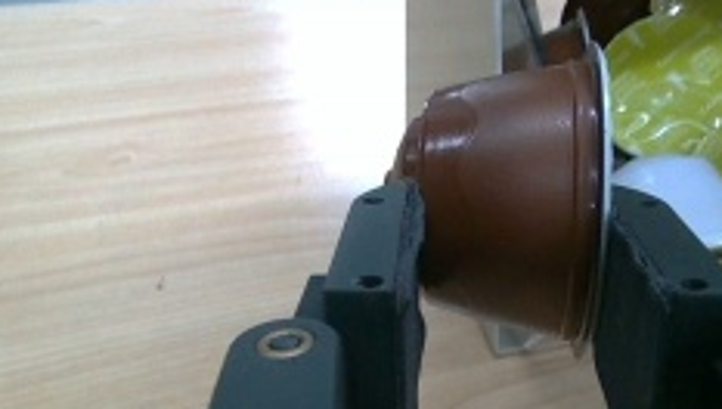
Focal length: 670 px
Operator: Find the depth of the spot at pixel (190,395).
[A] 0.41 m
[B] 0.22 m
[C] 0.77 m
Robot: B
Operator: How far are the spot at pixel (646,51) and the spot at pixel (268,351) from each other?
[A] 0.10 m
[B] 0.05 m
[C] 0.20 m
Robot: C
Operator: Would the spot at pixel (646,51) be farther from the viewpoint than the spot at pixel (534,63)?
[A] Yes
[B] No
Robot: A
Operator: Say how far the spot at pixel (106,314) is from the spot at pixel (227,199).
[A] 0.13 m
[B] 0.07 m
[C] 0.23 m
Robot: B
